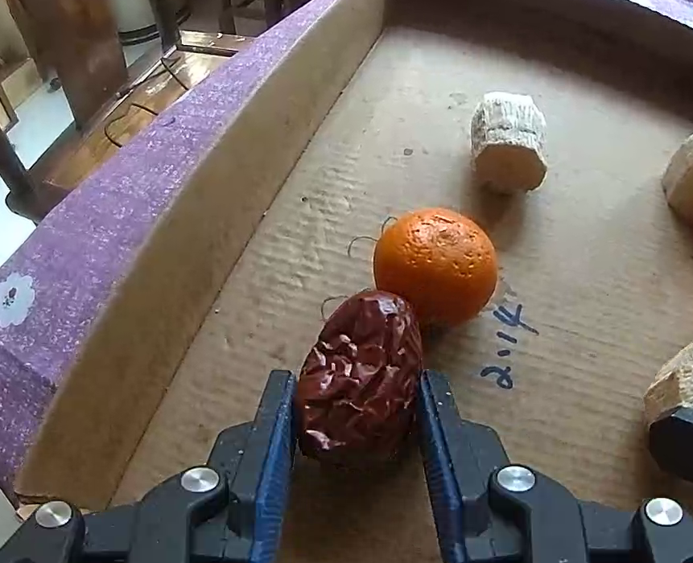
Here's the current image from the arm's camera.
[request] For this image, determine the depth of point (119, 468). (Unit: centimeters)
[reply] 11.8 cm
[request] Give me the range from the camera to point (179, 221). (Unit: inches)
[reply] 4.9 in
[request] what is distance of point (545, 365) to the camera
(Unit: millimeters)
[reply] 137 mm
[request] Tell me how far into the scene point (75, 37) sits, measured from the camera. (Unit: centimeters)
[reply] 53.3 cm
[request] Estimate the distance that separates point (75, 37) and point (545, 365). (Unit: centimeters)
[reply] 67.8 cm
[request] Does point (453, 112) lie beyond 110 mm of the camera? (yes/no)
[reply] yes
